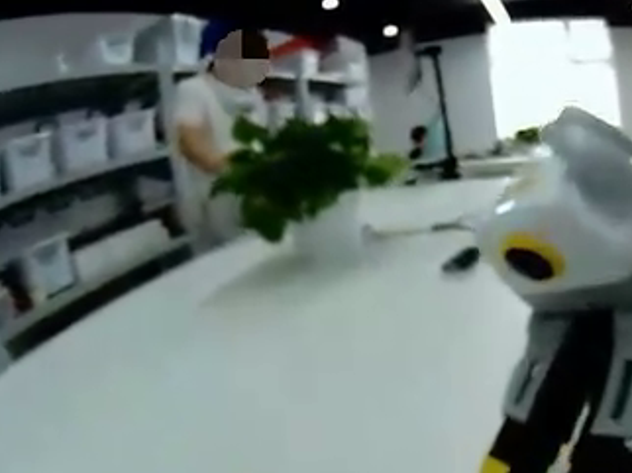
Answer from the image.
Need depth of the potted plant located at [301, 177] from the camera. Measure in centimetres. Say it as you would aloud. Seventy-three centimetres.
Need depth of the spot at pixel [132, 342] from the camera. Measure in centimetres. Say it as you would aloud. Sixty-three centimetres.
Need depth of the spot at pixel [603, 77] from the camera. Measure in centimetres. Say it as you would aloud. Three hundred eighty-five centimetres.
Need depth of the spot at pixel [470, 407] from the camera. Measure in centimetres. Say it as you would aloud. Twenty-seven centimetres.
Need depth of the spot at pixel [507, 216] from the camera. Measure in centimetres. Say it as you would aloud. Fifteen centimetres.
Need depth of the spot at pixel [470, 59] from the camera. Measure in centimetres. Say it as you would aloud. Four hundred seventy-one centimetres.
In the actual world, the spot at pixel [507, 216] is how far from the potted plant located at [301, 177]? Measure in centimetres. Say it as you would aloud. Fifty-nine centimetres.
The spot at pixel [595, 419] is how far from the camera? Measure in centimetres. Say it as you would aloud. Twelve centimetres.
